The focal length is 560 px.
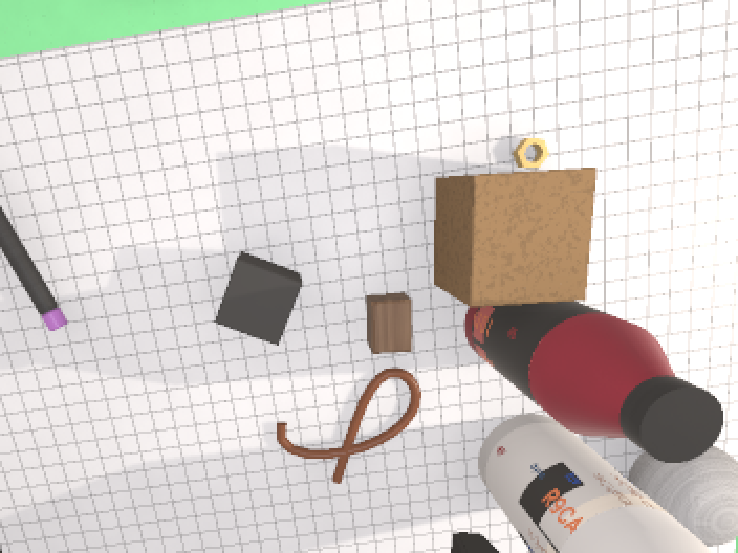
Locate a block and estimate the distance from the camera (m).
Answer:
(388, 323), 0.339 m

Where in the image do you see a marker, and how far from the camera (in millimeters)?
(13,248), 310 millimeters

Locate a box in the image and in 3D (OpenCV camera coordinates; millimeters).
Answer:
(514, 235), at (68, -17, 293)

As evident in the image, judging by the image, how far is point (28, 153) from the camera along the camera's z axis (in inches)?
12.40

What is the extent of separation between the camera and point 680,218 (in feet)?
1.261

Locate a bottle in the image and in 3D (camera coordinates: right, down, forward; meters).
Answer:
(596,375), at (0.091, 0.043, 0.243)

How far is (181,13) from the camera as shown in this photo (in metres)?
1.146

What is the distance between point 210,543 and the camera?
369 millimetres

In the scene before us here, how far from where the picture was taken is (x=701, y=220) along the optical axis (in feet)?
1.268

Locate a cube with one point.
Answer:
[258,298]

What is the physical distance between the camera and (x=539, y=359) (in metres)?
0.270

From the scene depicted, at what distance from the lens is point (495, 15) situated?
34.8 centimetres

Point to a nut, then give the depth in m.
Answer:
[539, 153], 0.359 m
